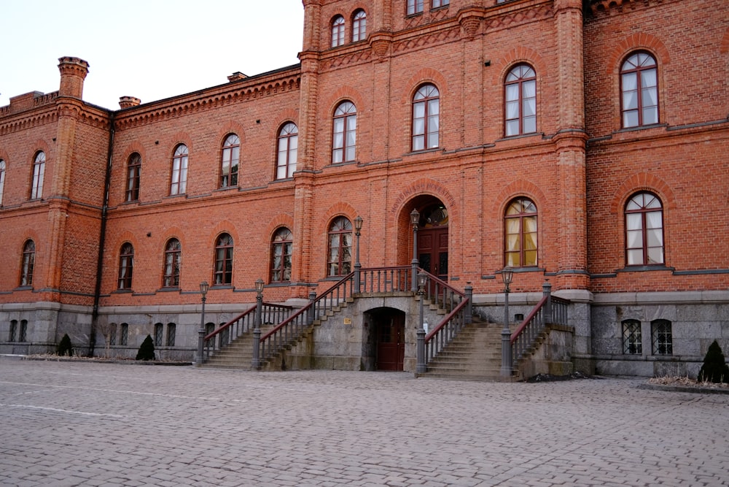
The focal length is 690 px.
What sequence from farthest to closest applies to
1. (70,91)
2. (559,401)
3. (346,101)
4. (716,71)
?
(70,91) → (346,101) → (716,71) → (559,401)

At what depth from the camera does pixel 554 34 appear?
864 inches

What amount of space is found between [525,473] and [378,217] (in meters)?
18.3

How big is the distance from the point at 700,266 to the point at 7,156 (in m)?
32.5

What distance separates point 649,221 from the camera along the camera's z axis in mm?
20391

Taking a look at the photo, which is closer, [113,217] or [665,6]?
[665,6]

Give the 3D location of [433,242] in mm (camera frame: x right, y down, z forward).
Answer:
(2424, -51, 24219)

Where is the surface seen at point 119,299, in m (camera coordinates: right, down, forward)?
(-11.42, 2.61, 32.06)

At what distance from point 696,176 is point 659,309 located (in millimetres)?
3955

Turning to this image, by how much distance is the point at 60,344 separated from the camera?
96.1ft

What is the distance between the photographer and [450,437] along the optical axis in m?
8.27

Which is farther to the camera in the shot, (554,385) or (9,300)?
(9,300)

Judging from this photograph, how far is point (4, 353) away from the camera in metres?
32.2

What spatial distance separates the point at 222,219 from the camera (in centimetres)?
2947

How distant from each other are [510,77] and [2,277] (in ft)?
86.1

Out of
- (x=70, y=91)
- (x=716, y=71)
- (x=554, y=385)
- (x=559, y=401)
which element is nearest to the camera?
(x=559, y=401)

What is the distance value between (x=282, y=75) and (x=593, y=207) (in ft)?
45.5

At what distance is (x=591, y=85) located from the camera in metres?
21.7

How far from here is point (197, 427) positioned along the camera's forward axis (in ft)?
28.9

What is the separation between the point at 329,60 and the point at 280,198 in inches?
228

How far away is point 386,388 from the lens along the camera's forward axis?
14.9 metres

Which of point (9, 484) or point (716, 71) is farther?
point (716, 71)

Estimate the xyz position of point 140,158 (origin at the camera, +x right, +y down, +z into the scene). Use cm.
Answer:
(-1079, -410, 3312)
